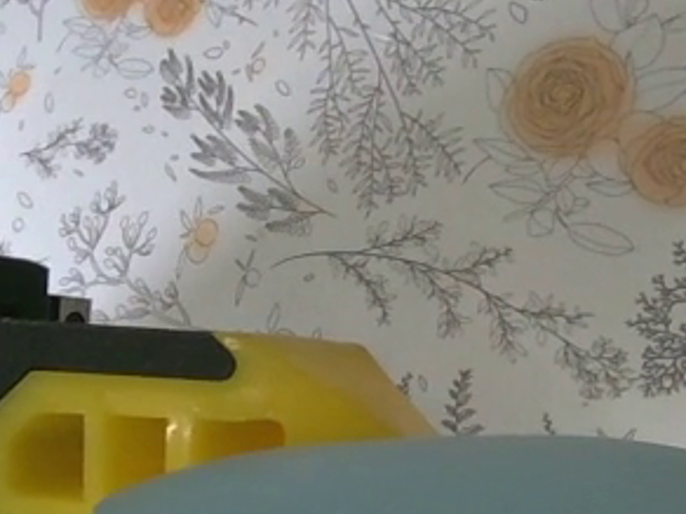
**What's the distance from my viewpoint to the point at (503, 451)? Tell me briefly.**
The depth of the point at (503, 451) is 8.6 cm.

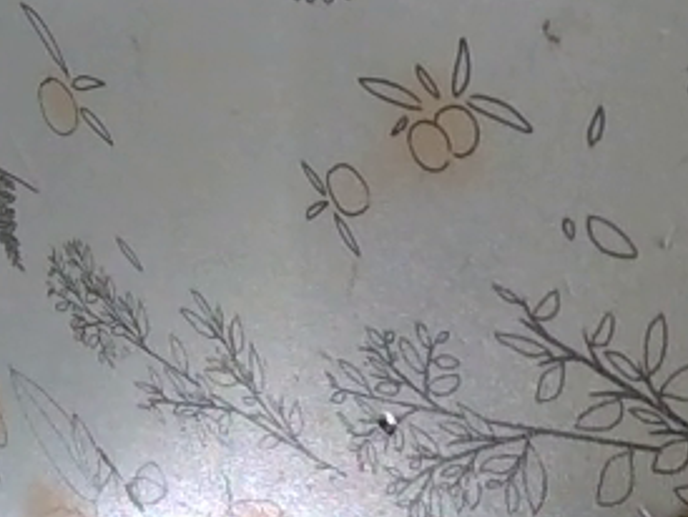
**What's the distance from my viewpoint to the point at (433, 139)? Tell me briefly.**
The depth of the point at (433, 139) is 9.3 cm.

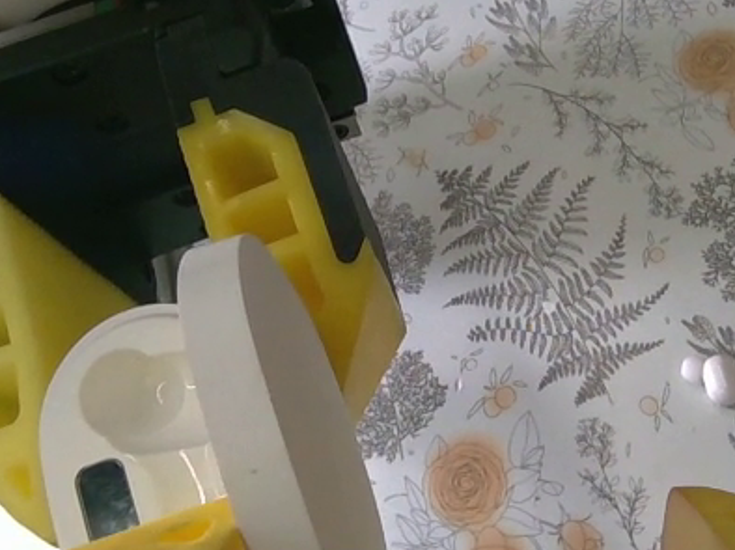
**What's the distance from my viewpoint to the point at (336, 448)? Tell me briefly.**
The depth of the point at (336, 448) is 10.0 cm.

